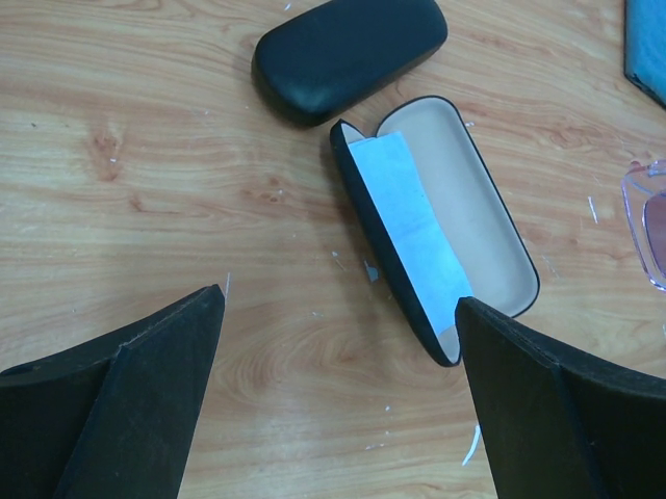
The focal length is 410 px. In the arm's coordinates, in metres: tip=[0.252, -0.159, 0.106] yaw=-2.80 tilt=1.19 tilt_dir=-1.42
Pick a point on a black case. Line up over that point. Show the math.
Black case: pixel (331, 56)
Spot straight below the gripper: (267, 324)
Offset right in the image ~ 0.017 m
Offset up in the image ~ 0.158 m
Image right, in the arm's axes = (cos(yaw), sin(yaw)) = (cos(-2.80), sin(-2.80)) = (-0.942, -0.335)
Image up, in the arm's axes = (-sin(yaw), cos(yaw)) = (0.335, -0.942)
Move = offset right * image right + offset up * image up = 0.017 * (-0.942, -0.335) + 0.158 * (0.335, -0.942) = (0.037, -0.155) m
New position = tip + move = (0.252, -0.159) + (0.037, -0.155) = (0.289, -0.314) m
Length of the move = sqrt(0.037**2 + (-0.155)**2) = 0.159 m
Lined up before moving (within 0.02 m)? 0.159 >= 0.02, so no
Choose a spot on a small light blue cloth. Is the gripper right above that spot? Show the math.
Small light blue cloth: pixel (385, 161)
Spot straight below the gripper: (267, 324)
Offset right in the image ~ 0.065 m
Offset up in the image ~ 0.108 m
Image right, in the arm's axes = (cos(yaw), sin(yaw)) = (cos(-2.80), sin(-2.80)) = (-0.942, -0.335)
Image up, in the arm's axes = (-sin(yaw), cos(yaw)) = (0.335, -0.942)
Move = offset right * image right + offset up * image up = 0.065 * (-0.942, -0.335) + 0.108 * (0.335, -0.942) = (-0.025, -0.124) m
New position = tip + move = (0.252, -0.159) + (-0.025, -0.124) = (0.227, -0.283) m
Length of the move = sqrt((-0.025)**2 + (-0.124)**2) = 0.126 m
Lined up (within 0.02 m)? 0.126 >= 0.02, so no
